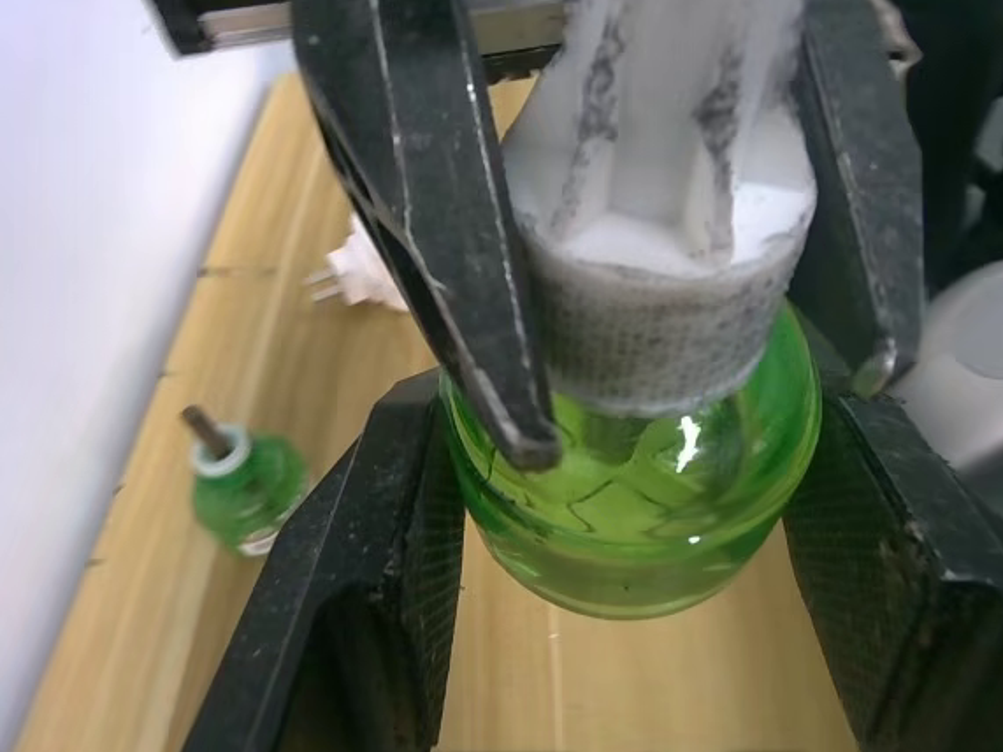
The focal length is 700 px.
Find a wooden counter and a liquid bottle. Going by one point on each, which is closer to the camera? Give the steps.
Wooden counter: pixel (264, 334), depth ≈ 36.3 cm
Liquid bottle: pixel (640, 484), depth ≈ 6.7 cm
Depths: 6.7 < 36.3
Answer: liquid bottle
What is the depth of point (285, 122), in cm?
49.3
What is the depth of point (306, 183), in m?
0.444
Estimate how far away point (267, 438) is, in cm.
27.6
